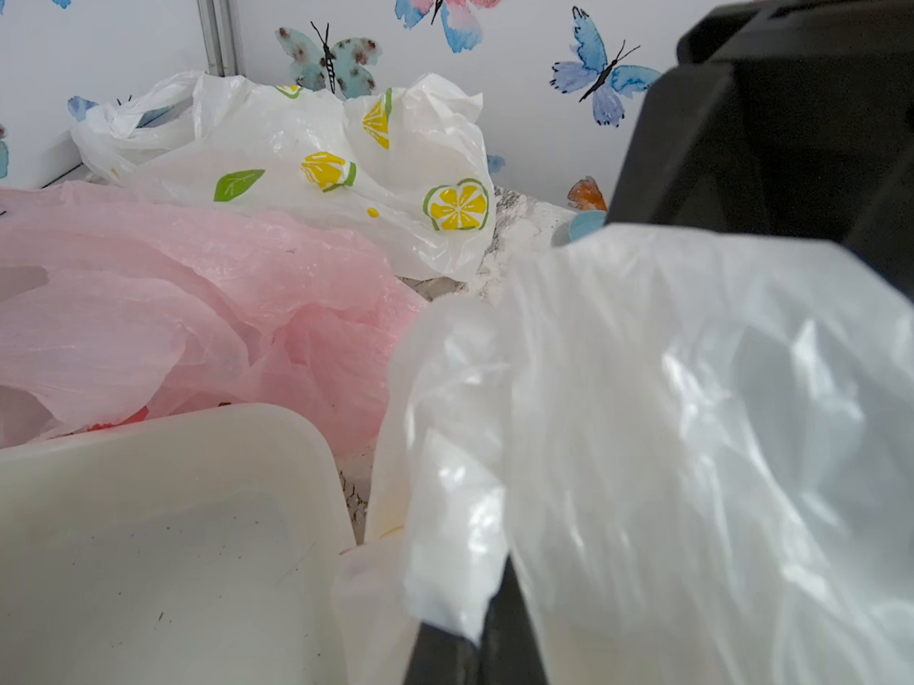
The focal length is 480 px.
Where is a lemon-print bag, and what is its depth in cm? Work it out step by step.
Position in the image: (373, 163)
Edges: (85, 162), (489, 179)
Size in pixels = √((489 - 85)² + (179 - 162)²) = 404 px
Real size ≈ 37.8 cm
Distance from the camera = focal length × real size / size in pixels = 480 × 37.8 / 404 = 44.9 cm
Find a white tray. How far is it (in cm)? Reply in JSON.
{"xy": [122, 561], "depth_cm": 27.9}
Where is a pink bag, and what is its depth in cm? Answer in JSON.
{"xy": [141, 307], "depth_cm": 23.6}
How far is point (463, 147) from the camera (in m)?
0.452
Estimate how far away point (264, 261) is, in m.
0.277
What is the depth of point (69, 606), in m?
0.261
